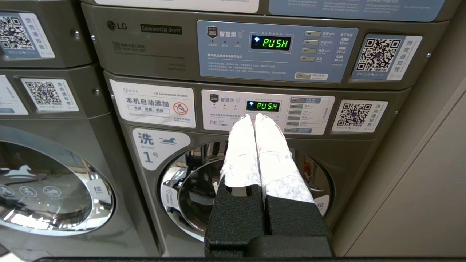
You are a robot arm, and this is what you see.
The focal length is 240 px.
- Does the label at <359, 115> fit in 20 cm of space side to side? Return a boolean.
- true
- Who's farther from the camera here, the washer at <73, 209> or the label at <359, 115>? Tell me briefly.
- That's the washer.
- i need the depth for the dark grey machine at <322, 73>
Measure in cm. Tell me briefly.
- Its depth is about 45.8 cm.
